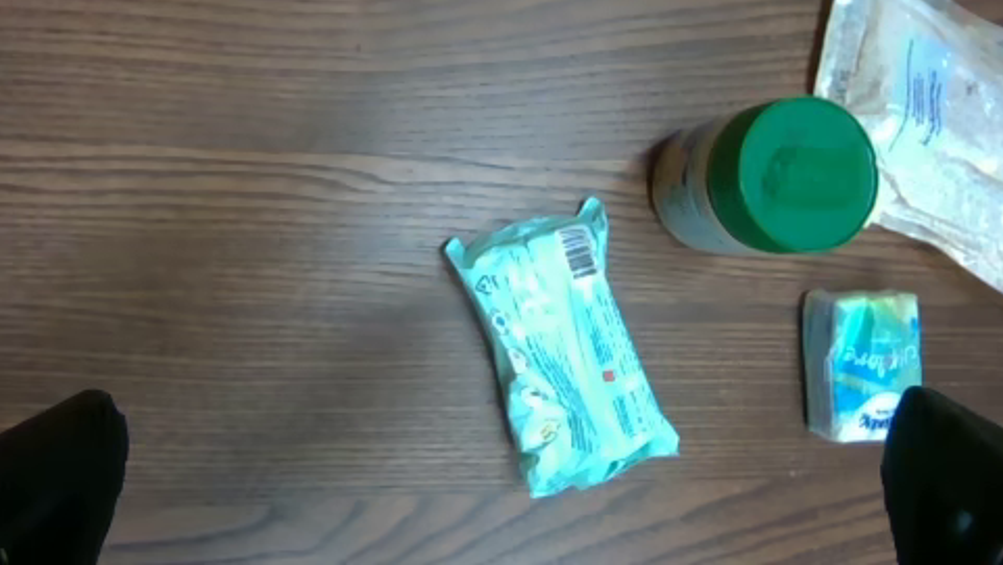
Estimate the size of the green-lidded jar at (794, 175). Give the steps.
Real size: about 9.7 cm
Endpoints: (653, 175), (876, 175)
Apparent size = 876 - 653 = 223 px
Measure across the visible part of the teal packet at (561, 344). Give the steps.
Real size: about 12.6 cm
Endpoints: (521, 222), (605, 479)
Apparent size = sqrt((605 - 521)^2 + (479 - 222)^2) = 270 px
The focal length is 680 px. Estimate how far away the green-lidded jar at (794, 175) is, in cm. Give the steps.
Depth = focal length * real size / apparent size = 680 * 9.7 / 223 = 29.6 cm
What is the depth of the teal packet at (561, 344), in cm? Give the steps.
Depth = focal length * real size / apparent size = 680 * 12.6 / 270 = 31.7 cm
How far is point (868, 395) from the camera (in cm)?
33.8
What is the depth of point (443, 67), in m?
0.34
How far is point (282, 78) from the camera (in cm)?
32.3
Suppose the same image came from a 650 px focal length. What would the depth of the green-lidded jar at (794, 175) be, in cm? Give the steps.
Depth = focal length * real size / apparent size = 650 * 9.7 / 223 = 28.3 cm
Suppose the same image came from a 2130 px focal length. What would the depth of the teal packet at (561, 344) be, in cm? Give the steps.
Depth = focal length * real size / apparent size = 2130 * 12.6 / 270 = 99.4 cm
